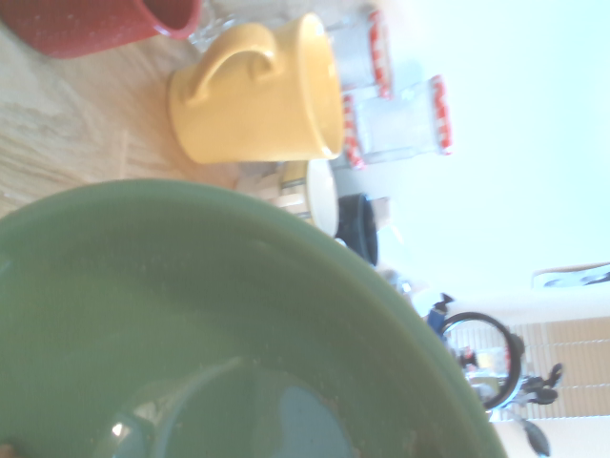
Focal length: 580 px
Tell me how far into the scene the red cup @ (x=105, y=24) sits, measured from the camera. I'd estimate 28.4 cm.
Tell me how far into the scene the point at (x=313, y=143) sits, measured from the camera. I'd estimate 40.2 cm.
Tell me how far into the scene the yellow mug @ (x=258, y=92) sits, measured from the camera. I'd estimate 38.9 cm.
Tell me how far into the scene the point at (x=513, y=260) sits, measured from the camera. I'd estimate 100.4 cm.
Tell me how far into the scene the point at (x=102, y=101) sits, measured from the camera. I'd estimate 36.0 cm.
